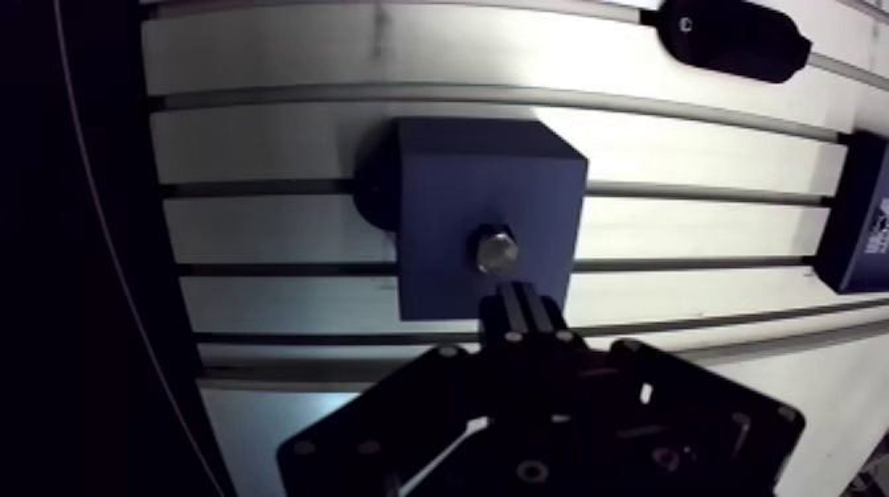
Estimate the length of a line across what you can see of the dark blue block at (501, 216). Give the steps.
Real size ≈ 7.3 cm
Edges: (400, 219), (579, 215)
Apparent size = √((579 - 400)² + (219 - 215)²) = 179 px
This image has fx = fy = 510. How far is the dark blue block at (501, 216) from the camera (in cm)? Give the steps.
Distance from the camera = focal length · real size / apparent size = 510 · 7.3 / 179 = 20.8 cm
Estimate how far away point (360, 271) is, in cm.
29.2
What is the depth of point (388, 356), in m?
0.319
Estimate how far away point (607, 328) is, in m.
0.320
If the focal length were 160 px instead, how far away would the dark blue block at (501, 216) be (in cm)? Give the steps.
Distance from the camera = focal length · real size / apparent size = 160 · 7.3 / 179 = 6.5 cm
